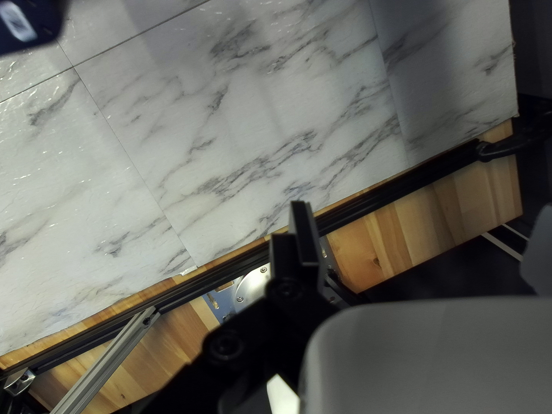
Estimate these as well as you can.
Is pixel <330, 84> out past 75 cm from the camera? Write 1 for yes and 0 for no.
0
What distance separates pixel <330, 84> from pixel <422, 173>?
The distance separating pixel <330, 84> and pixel <422, 173> is roughly 17.9 cm.
For pixel <73, 207> and pixel <381, 202>, whose distance to the camera is larger?
Ranking pixel <73, 207> and pixel <381, 202> by depth, the farther comes out as pixel <381, 202>.
Please report the distance between the lens and pixel <184, 88>.
The photo places pixel <184, 88> at a depth of 42.7 cm.
pixel <422, 173> further from lens than pixel <107, 138>
Write 1 for yes and 0 for no.
1
Could you work out the distance between pixel <73, 207> and pixel <184, 88>?
Straight-line distance, pixel <73, 207> to pixel <184, 88>: 18.8 cm.
Please determine how far apart pixel <107, 138> and pixel <381, 202> are.
Pixel <107, 138> and pixel <381, 202> sit about 34.8 cm from each other.
Let me know the depth of pixel <452, 40>.
Pixel <452, 40> appears at a camera distance of 47.7 cm.
